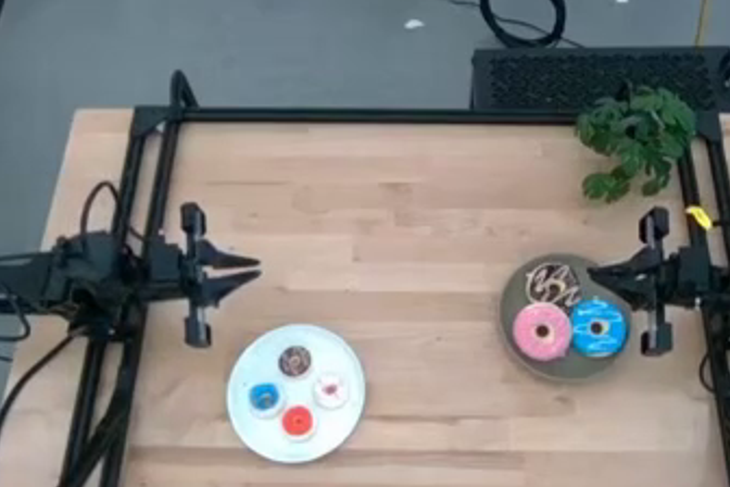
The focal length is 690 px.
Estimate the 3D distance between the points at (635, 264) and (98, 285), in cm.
64.9
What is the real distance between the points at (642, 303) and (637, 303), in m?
0.015
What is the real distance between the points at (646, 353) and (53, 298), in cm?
72.7
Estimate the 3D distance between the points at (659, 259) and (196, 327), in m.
0.575
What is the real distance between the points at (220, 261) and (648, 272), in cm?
54.2
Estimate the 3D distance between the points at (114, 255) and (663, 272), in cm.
67.3
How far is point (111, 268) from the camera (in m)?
0.806
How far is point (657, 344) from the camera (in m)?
0.818
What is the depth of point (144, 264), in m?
0.857
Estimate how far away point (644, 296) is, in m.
0.844
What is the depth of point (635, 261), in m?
0.864
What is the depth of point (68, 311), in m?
0.872
